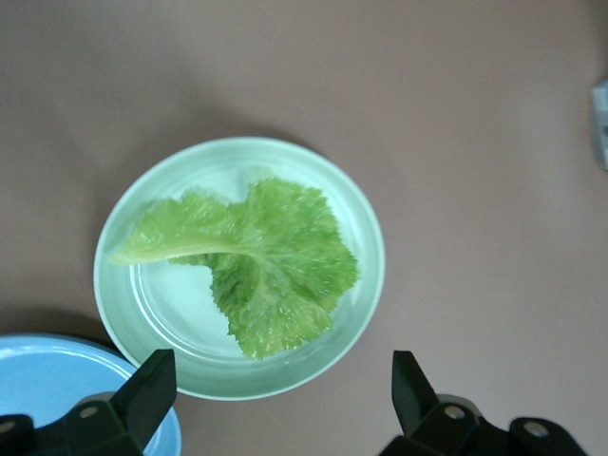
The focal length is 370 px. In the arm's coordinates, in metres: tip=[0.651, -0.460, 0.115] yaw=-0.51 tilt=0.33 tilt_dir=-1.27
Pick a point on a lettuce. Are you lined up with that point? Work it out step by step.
Lettuce: pixel (275, 254)
Spot straight below the gripper: (256, 275)
Error right in the image ~ 0.015 m
Error up in the image ~ 0.014 m
Image right, in the arm's axes = (cos(yaw), sin(yaw)) = (cos(-0.51), sin(-0.51)) = (0.873, -0.488)
Image up, in the arm's axes = (-sin(yaw), cos(yaw)) = (0.488, 0.873)
Move = error right * image right + error up * image up = 0.015 * (0.873, -0.488) + 0.014 * (0.488, 0.873) = (0.020, 0.005) m
Target = tip + move = (0.651, -0.460) + (0.020, 0.005) = (0.671, -0.455) m
Length of the move = sqrt(0.020**2 + 0.005**2) = 0.021 m
Lined up (within 0.02 m)? 0.021 >= 0.02, so no
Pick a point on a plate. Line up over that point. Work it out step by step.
Plate: pixel (155, 306)
Spot straight below the gripper: (256, 275)
Error right in the image ~ -0.072 m
Error up in the image ~ -0.020 m
Image right, in the arm's axes = (cos(yaw), sin(yaw)) = (cos(-0.51), sin(-0.51)) = (0.873, -0.488)
Image up, in the arm's axes = (-sin(yaw), cos(yaw)) = (0.488, 0.873)
Move = error right * image right + error up * image up = -0.072 * (0.873, -0.488) + (-0.020) * (0.488, 0.873) = (-0.073, 0.018) m
Target = tip + move = (0.651, -0.460) + (-0.073, 0.018) = (0.578, -0.442) m
Length of the move = sqrt((-0.073)**2 + 0.018**2) = 0.075 m
Lined up before moving (within 0.02 m)? 0.075 >= 0.02, so no
